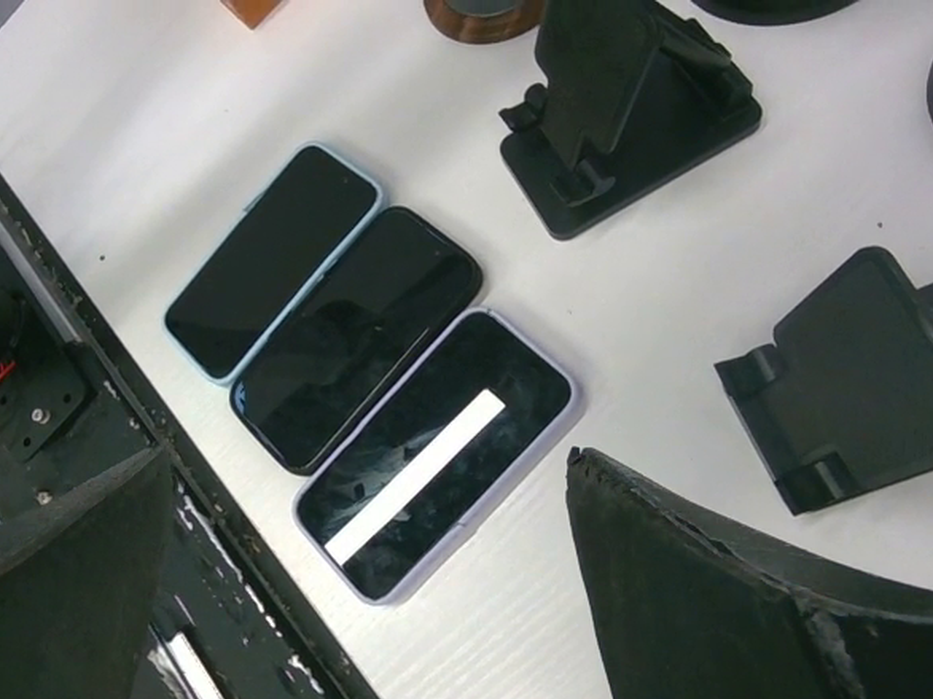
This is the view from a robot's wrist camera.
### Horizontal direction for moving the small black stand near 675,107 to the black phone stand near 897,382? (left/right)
Right

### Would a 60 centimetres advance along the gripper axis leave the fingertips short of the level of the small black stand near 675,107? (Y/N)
N

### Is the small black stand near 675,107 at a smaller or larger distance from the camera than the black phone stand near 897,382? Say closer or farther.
Farther

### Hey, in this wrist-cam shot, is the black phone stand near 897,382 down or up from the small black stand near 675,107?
Down

